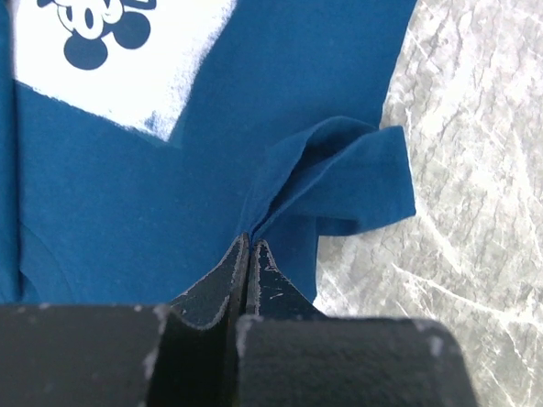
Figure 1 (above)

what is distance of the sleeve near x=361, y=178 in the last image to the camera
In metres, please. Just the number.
0.233

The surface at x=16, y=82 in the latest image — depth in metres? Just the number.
0.233

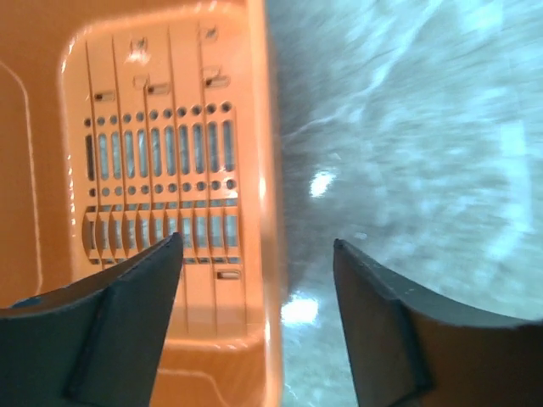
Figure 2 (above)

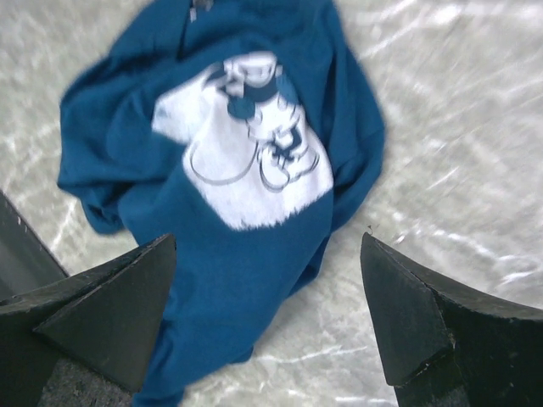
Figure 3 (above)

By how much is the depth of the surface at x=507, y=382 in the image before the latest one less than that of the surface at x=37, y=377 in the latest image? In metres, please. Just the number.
0.021

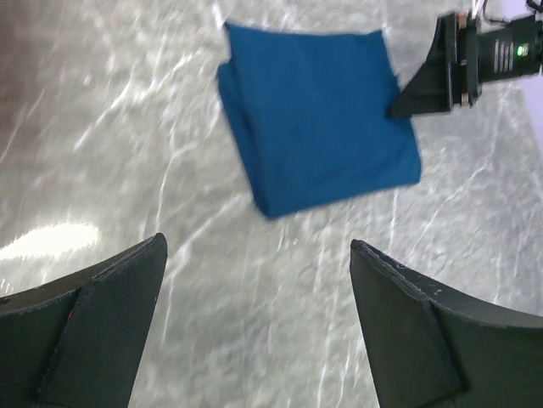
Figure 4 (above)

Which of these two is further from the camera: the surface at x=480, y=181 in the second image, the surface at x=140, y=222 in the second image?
surface at x=140, y=222 in the second image

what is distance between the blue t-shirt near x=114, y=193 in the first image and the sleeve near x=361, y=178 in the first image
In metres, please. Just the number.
0.162

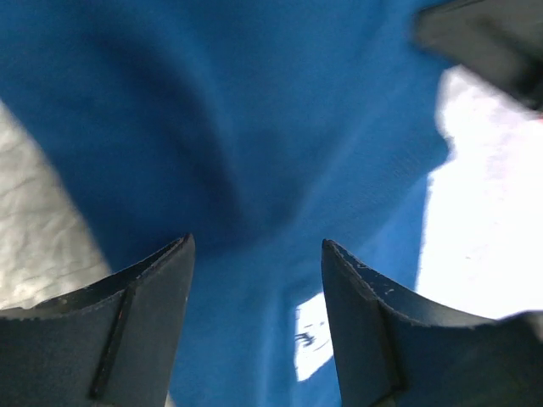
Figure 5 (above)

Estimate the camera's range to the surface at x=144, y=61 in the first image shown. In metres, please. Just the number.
0.239

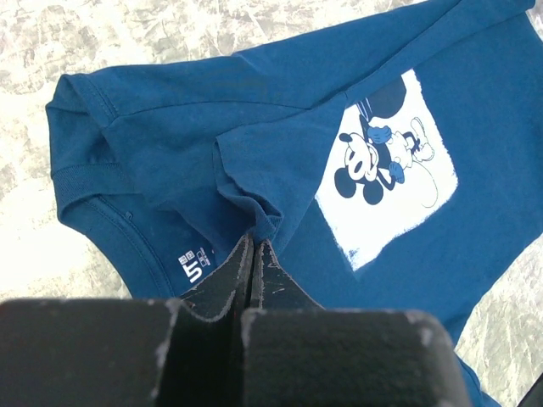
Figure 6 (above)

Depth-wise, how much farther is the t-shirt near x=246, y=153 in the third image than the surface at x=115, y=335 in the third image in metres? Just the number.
0.135

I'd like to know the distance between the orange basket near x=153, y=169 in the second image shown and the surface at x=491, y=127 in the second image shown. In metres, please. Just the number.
0.333

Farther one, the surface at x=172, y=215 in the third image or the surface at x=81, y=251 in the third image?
surface at x=81, y=251 in the third image

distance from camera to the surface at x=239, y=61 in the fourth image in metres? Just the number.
0.366

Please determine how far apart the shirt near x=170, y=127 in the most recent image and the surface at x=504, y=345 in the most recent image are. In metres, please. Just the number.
0.440

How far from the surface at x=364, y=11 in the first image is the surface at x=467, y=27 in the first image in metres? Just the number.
0.077

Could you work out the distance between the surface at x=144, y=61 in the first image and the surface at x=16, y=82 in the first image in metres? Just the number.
0.085

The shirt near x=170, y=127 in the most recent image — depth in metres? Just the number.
0.229

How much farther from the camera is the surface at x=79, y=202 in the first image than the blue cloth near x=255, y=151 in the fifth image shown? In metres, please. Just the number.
0.079

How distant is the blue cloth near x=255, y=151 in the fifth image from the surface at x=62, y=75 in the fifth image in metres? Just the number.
0.079

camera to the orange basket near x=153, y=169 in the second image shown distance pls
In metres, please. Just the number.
0.350

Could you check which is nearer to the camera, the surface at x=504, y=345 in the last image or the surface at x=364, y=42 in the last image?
surface at x=364, y=42 in the last image

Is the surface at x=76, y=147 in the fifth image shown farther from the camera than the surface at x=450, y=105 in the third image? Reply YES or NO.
NO

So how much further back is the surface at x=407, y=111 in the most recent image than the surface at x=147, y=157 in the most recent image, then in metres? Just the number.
0.129

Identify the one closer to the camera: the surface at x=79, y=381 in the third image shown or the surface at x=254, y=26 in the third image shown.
surface at x=79, y=381 in the third image shown

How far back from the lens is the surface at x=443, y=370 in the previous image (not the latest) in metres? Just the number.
0.051

